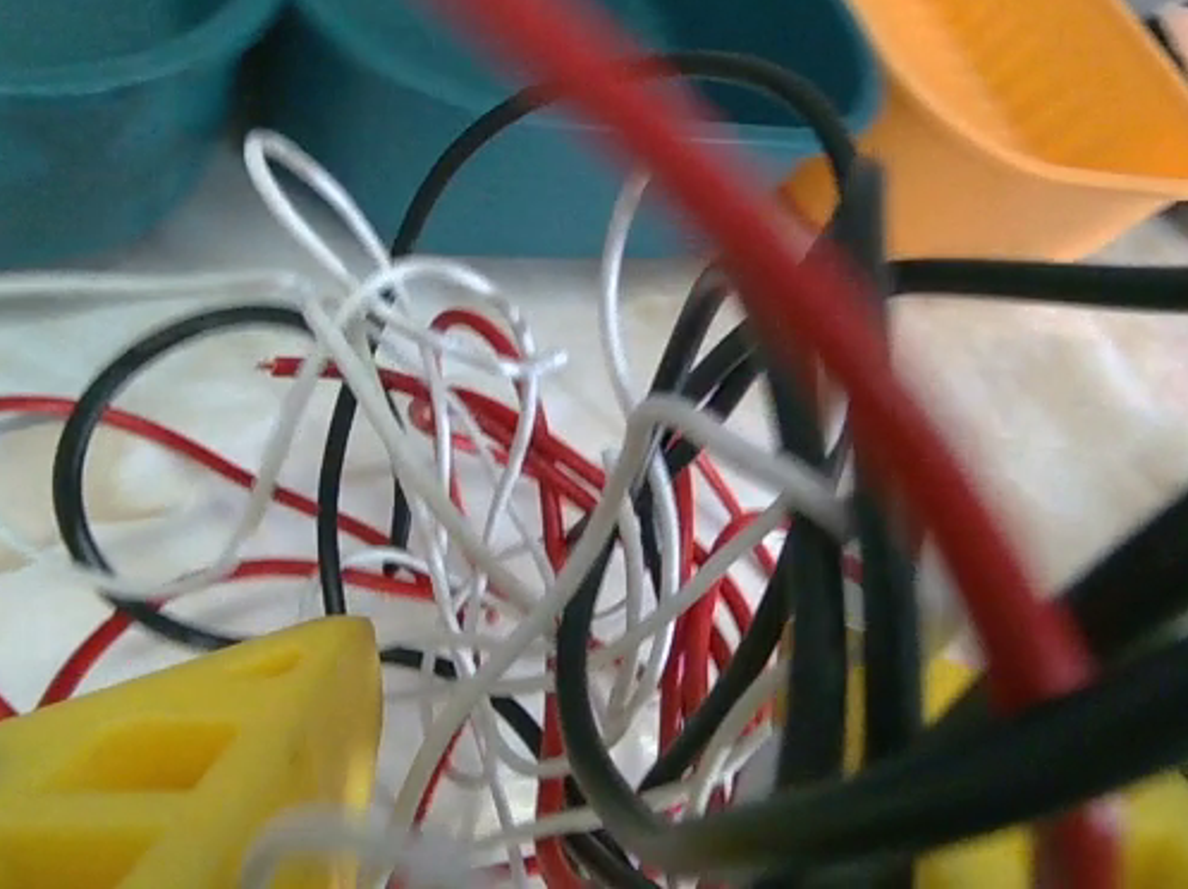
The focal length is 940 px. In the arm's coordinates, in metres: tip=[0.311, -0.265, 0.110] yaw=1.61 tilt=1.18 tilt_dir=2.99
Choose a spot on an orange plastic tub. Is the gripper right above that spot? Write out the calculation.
Orange plastic tub: pixel (1040, 125)
Going straight down, the gripper lands at: (340, 838)
Gap right in the picture ≈ 0.233 m
Gap up in the picture ≈ 0.268 m
Picture right, in the arm's axes = (cos(yaw), sin(yaw)) = (cos(1.61), sin(1.61)) = (-0.039, 0.999)
Picture up, in the arm's axes = (-sin(yaw), cos(yaw)) = (-0.999, -0.039)
Move = gap right × picture right + gap up × picture up = 0.233 × (-0.039, 0.999) + 0.268 × (-0.999, -0.039) = (-0.277, 0.222) m
New position = tip + move = (0.311, -0.265) + (-0.277, 0.222) = (0.034, -0.043) m
Length of the move = √((-0.277)² + 0.222²) = 0.355 m
Lined up (within 0.02 m)? 0.355 ≥ 0.02, so no
